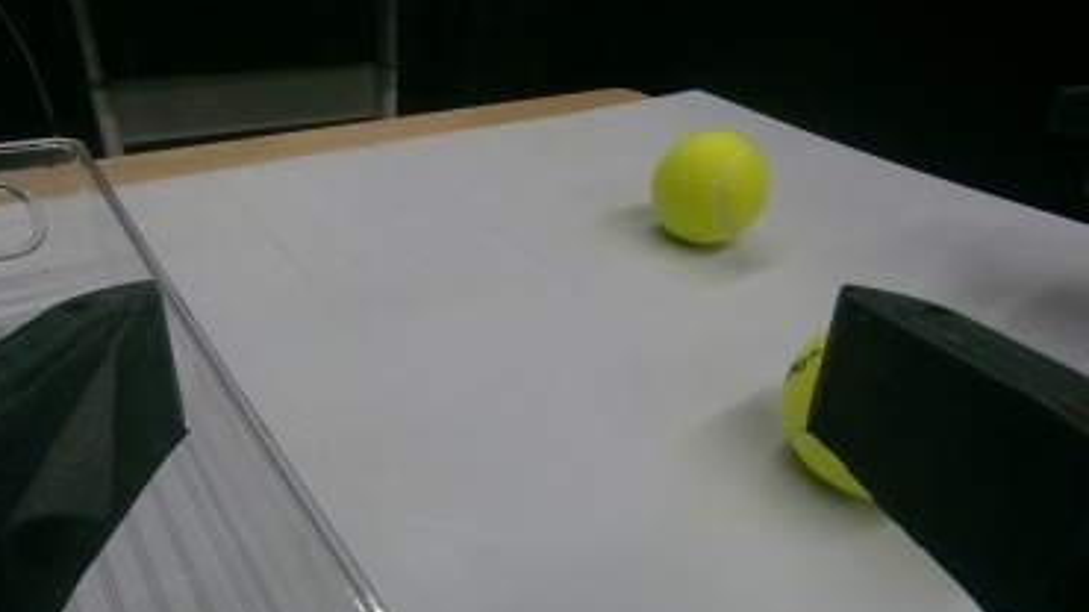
From the image, the width of the tennis ball at (710, 178) is estimated at 0.064 metres.
